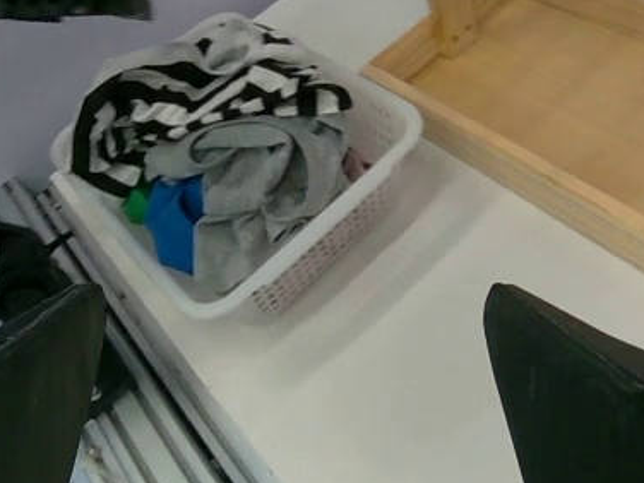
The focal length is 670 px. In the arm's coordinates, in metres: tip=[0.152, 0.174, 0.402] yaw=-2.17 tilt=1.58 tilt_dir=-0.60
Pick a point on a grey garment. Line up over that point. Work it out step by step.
Grey garment: at (273, 168)
Going straight down, the gripper lands: below the picture
Offset right in the picture: about -0.107 m
Offset up in the picture: about 0.304 m
Picture right, in the arm's axes = (cos(yaw), sin(yaw)) = (cos(-2.17), sin(-2.17)) = (-0.564, -0.826)
Picture up, in the arm's axes = (-sin(yaw), cos(yaw)) = (0.826, -0.564)
Move = offset right * picture right + offset up * picture up = -0.107 * (-0.564, -0.826) + 0.304 * (0.826, -0.564) = (0.311, -0.083) m
Goal = tip + move = (0.152, 0.174) + (0.311, -0.083) = (0.463, 0.091) m
Length of the move = sqrt(0.311^2 + (-0.083)^2) = 0.322 m
Already lined up (within 0.02 m)? 0.322 >= 0.02, so no
